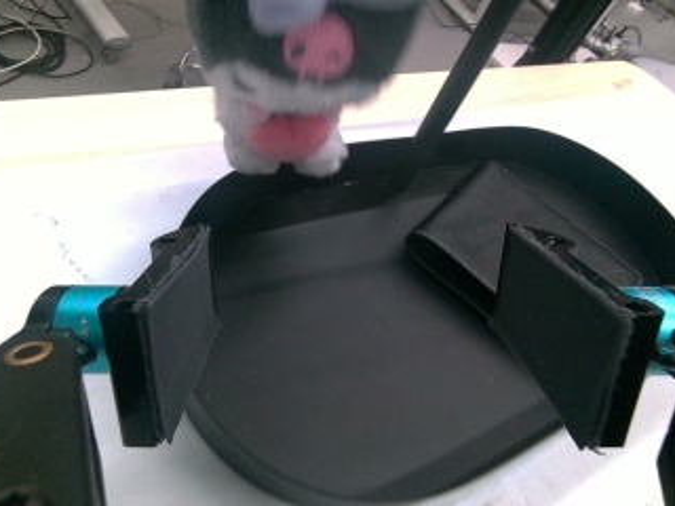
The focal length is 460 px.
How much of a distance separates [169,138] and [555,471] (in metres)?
0.255

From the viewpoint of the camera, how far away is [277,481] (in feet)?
0.459

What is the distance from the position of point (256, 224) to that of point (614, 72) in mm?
497

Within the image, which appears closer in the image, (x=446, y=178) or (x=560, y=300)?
(x=560, y=300)

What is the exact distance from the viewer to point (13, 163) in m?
0.203

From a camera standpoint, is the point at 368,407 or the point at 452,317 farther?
the point at 452,317

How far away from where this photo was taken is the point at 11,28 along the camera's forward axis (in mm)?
1178

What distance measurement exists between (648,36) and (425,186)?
10.858 ft

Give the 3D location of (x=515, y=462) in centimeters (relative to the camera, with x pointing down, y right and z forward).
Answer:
(8.6, 7.3, 19.0)

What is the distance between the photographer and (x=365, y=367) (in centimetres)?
19.4

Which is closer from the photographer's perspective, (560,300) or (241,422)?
(560,300)

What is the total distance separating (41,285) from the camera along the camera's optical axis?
0.173 meters

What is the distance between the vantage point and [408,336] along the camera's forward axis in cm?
21.0

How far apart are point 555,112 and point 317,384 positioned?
32.7 centimetres

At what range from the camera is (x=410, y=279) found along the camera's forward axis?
231 millimetres

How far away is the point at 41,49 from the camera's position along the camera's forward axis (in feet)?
3.838

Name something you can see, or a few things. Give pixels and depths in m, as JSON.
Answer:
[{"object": "black tray", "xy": [365, 443], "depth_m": 0.175}]

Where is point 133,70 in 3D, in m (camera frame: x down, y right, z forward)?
(-0.503, -0.561, 1.231)
